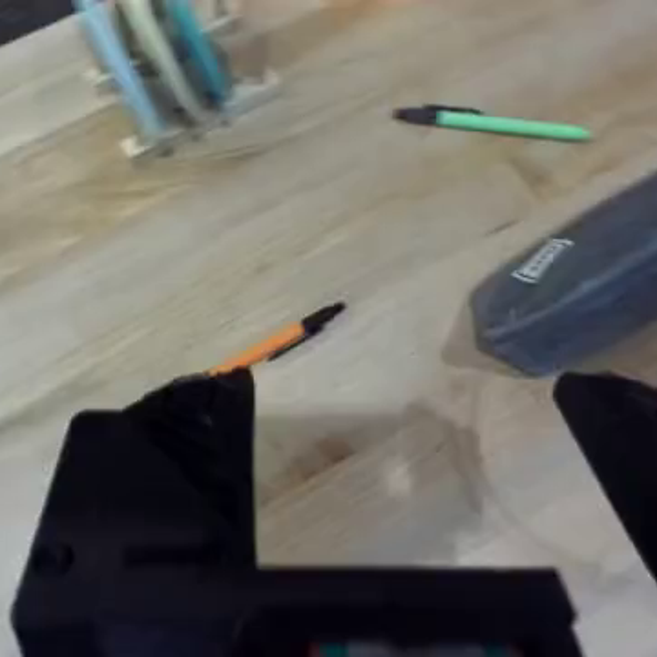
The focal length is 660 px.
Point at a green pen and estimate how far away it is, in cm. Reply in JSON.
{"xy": [499, 125], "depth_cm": 49.7}
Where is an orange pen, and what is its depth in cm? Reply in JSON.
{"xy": [280, 342], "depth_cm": 46.4}
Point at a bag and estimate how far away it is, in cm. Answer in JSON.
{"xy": [645, 258], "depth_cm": 37.9}
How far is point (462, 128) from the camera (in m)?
0.50
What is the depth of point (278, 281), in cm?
48.0
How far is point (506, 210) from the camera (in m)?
0.49
